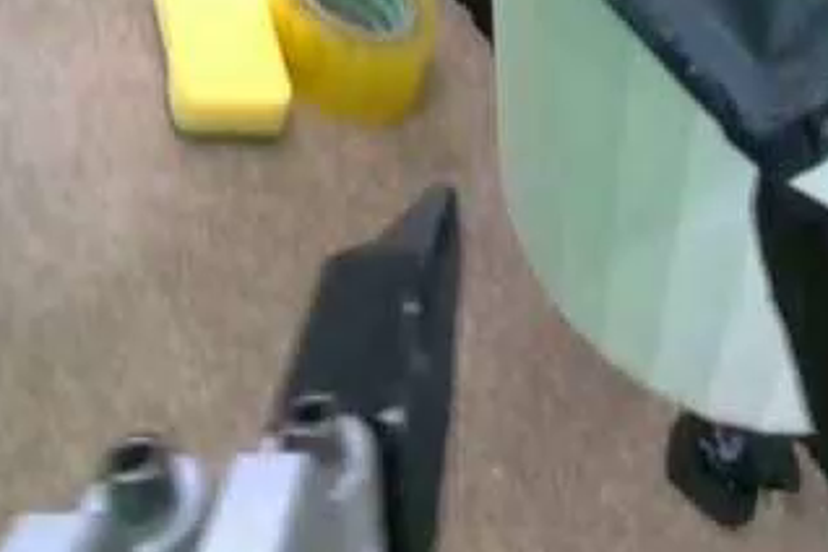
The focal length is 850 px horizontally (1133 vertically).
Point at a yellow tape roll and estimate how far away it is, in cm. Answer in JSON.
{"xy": [352, 1], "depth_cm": 61.5}
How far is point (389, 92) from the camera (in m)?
0.583
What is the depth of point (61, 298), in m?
0.407
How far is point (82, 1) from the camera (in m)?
0.526
